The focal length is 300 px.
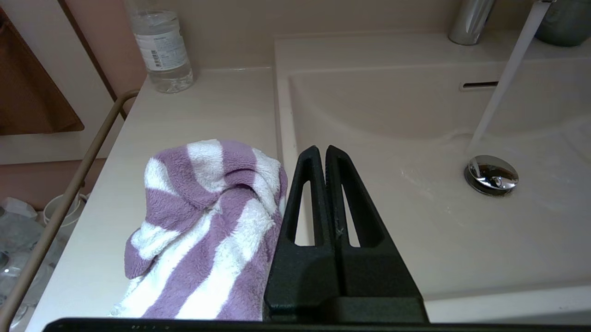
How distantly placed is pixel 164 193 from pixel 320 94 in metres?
0.292

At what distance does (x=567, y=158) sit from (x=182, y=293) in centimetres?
53.1

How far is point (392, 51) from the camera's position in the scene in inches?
17.93

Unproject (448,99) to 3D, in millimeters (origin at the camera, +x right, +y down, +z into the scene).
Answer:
(238, -109, 465)

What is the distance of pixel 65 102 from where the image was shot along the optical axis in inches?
21.23

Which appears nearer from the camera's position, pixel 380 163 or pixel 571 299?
pixel 571 299

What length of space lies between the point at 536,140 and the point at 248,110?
0.440 metres

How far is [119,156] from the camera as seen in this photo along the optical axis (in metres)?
0.383

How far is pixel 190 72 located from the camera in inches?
19.16

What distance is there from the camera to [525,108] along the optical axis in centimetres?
48.0

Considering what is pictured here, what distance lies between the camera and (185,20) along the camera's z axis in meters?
0.496

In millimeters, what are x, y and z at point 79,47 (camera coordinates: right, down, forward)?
(-343, -194, 470)

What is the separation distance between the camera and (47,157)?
2.040ft

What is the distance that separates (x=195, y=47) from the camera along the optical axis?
1.720 ft

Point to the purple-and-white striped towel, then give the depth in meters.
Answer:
(203, 226), 0.238 meters

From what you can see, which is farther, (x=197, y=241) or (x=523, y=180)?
(x=523, y=180)

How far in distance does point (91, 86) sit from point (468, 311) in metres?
0.623

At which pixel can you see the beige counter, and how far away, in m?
[207,105], 0.456 m

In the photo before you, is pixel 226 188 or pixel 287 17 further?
pixel 287 17
